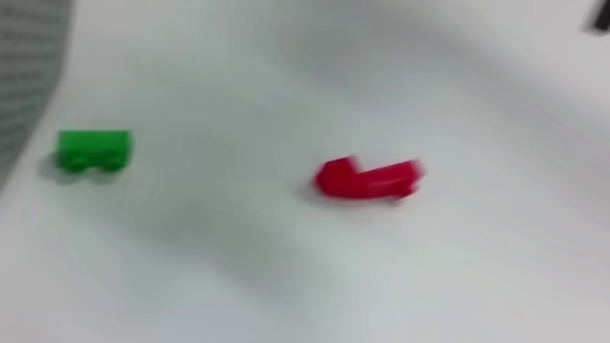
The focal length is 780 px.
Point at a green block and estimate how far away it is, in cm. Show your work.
Location: (83, 149)
Opposite edges: (58, 151), (130, 151)
Apparent span = 130 - 58 = 72 px
Real span ~ 3.1 cm
Depth = focal length * real span / apparent span = 780 * 3.1 / 72 = 33.6 cm
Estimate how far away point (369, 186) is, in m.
0.358
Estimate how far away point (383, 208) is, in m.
0.367
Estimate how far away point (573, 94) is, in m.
0.437
